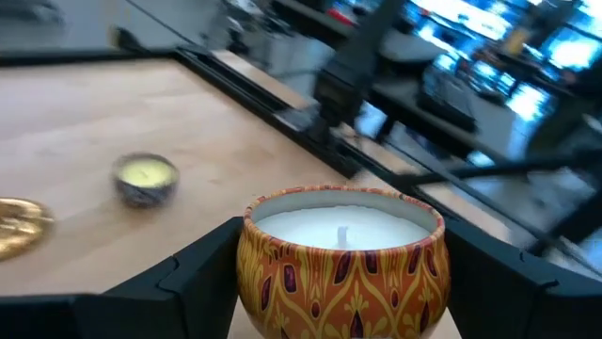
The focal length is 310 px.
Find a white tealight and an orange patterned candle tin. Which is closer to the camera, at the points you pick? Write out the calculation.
White tealight: at (341, 227), depth ≈ 9.7 cm
Orange patterned candle tin: at (343, 259), depth ≈ 6.4 cm
Depths: 6.4 < 9.7
Closer to the camera: orange patterned candle tin
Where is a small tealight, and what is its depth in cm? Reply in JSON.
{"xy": [145, 173], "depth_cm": 32.8}
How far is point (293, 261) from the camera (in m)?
0.067
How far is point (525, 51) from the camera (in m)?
2.515
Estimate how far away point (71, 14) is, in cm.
268.7
